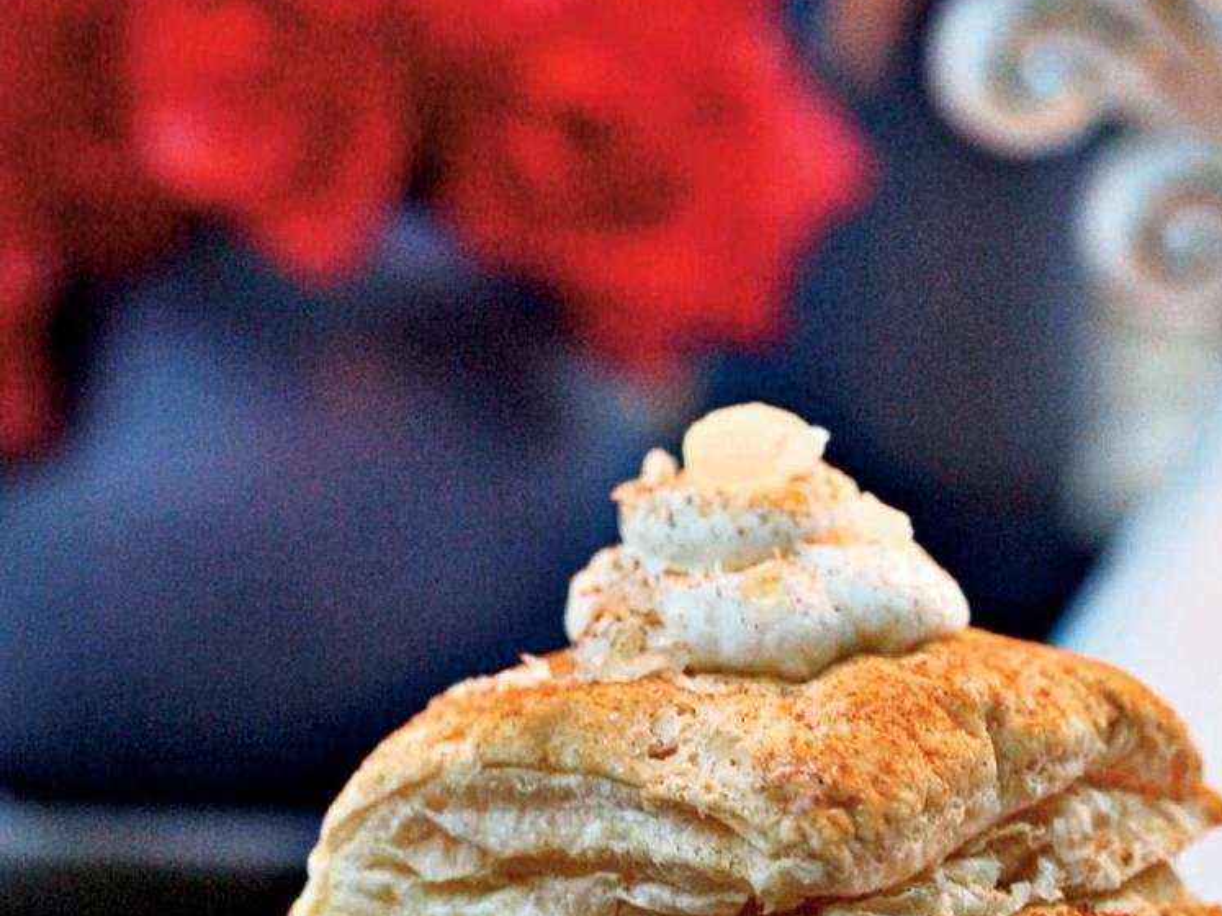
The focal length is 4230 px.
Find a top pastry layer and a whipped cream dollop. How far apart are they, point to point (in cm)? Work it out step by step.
Top pastry layer: at (725, 792), depth ≈ 37.4 cm
Whipped cream dollop: at (754, 561), depth ≈ 40.5 cm
Gap across the image ≈ 2.1 cm
Depth gap = 40.5 - 37.4 = 3.1 cm
Total distance = √(gap across the image² + depth gap²) = √(2.1² + 3.1²) = 3.7 cm
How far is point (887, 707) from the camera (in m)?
0.385
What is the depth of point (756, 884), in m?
0.370
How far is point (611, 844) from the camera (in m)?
0.383
